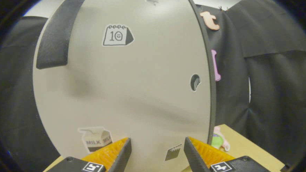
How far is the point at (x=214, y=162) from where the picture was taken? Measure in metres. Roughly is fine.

0.07 m.

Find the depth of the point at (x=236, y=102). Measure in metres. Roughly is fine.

0.81 m.

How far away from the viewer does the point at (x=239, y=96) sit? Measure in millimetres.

803 mm.

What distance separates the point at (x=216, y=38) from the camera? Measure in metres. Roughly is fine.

0.79 m.

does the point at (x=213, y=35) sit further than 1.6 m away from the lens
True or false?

False.

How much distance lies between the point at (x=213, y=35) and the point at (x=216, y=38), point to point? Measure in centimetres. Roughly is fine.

4 cm.

